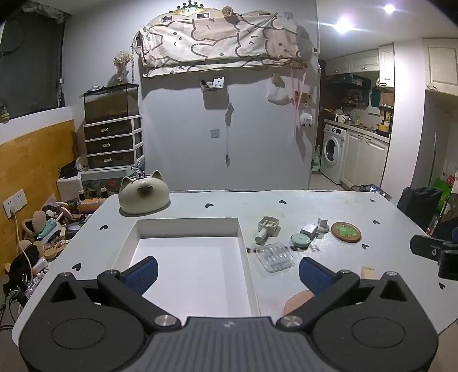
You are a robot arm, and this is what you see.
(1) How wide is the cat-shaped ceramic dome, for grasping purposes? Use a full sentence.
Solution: A grasp on the cat-shaped ceramic dome requires a jaw opening of about 0.113 m.
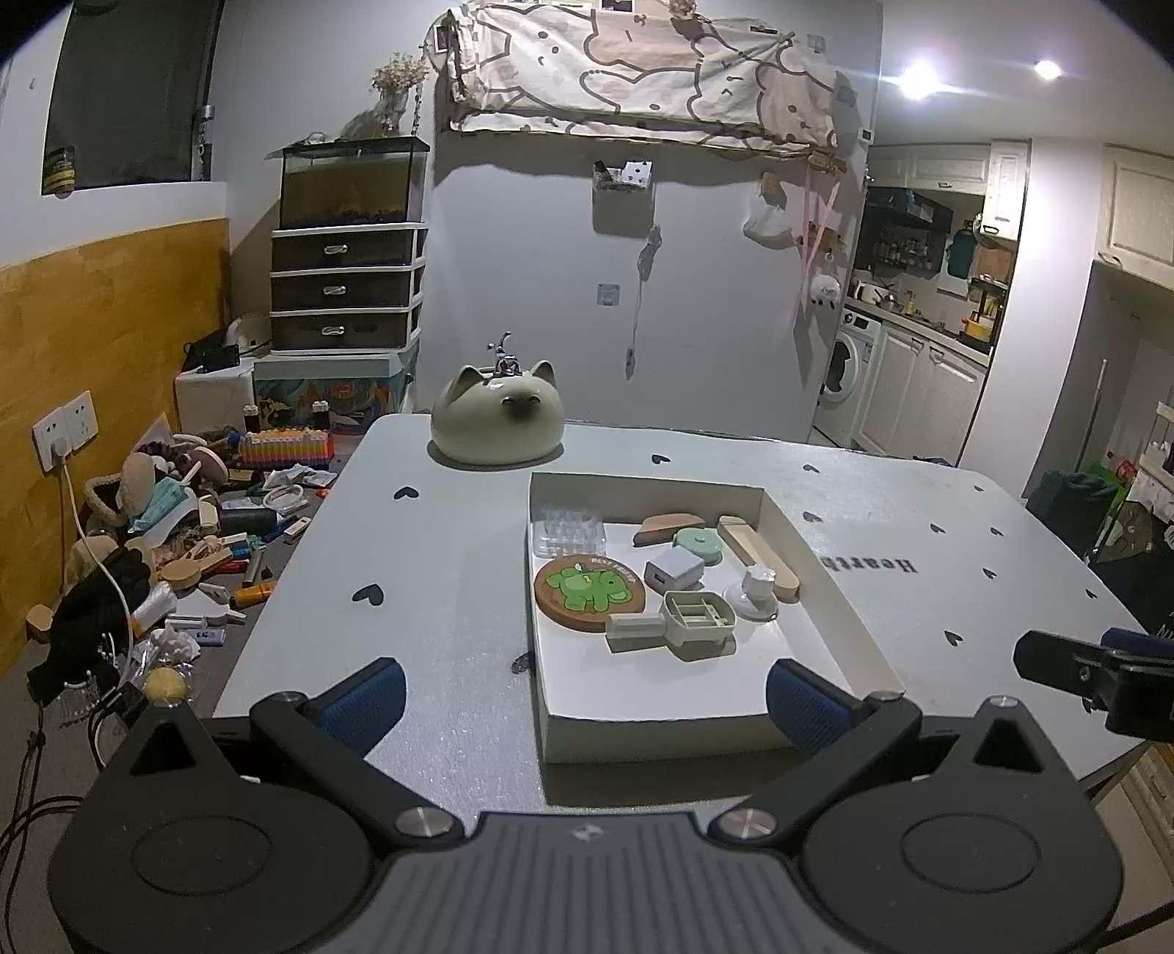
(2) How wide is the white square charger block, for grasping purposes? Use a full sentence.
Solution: A grasp on the white square charger block requires a jaw opening of about 0.050 m.
